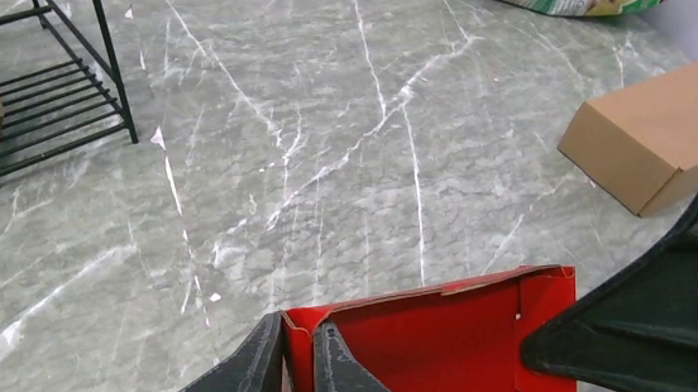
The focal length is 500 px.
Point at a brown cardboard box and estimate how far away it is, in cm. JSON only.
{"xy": [658, 134], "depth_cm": 38.2}
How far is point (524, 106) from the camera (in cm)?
47.5
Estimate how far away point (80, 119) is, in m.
0.404
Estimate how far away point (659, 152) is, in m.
0.369
